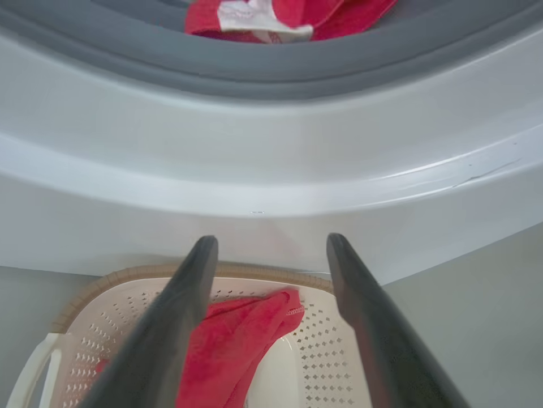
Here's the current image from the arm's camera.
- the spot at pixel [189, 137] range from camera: 6.6 inches
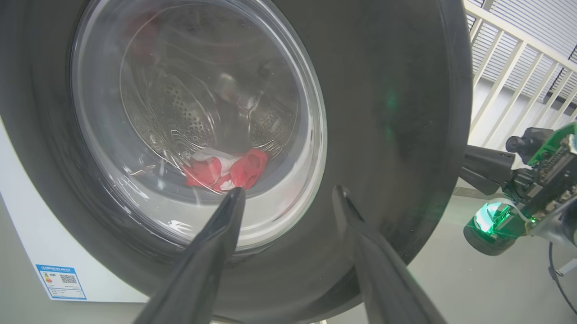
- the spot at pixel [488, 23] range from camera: 42.7 inches
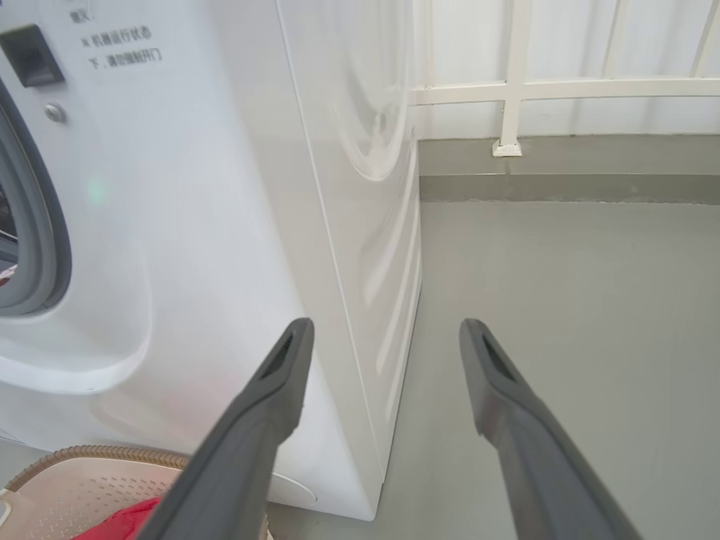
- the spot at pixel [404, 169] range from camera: 18.5 inches
